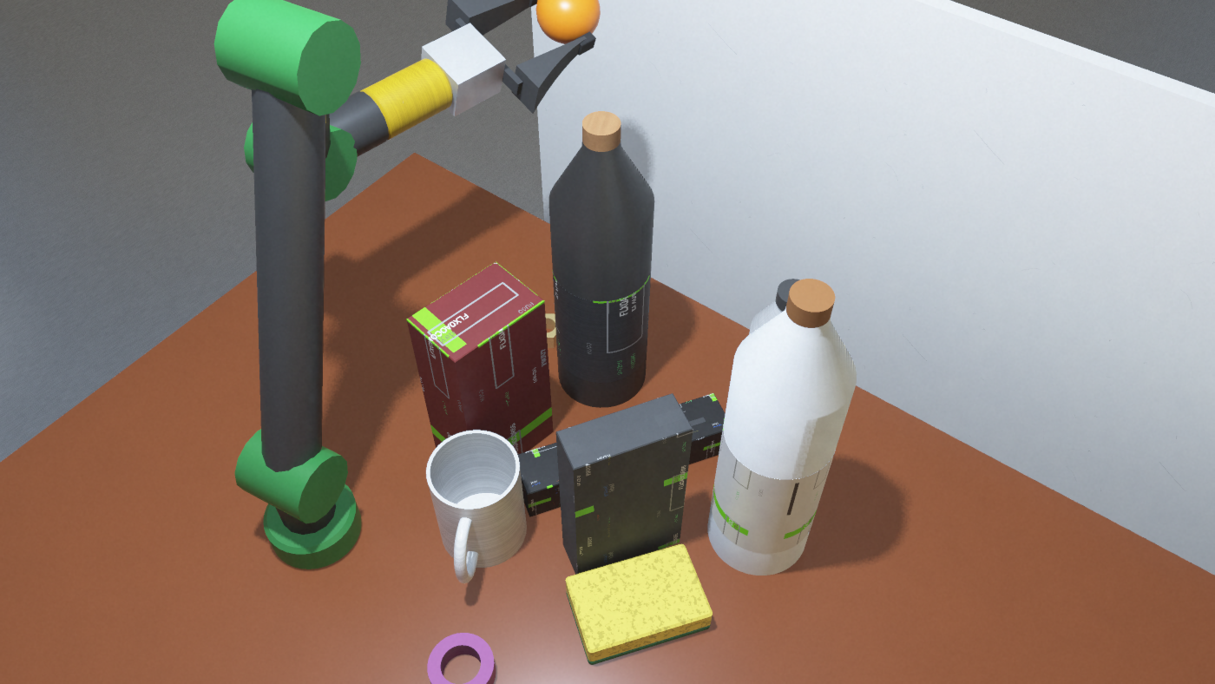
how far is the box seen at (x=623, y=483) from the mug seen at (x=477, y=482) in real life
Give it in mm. 182
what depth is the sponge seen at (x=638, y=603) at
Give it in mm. 826
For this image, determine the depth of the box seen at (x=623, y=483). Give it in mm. 777
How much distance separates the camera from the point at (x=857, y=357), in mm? 1353
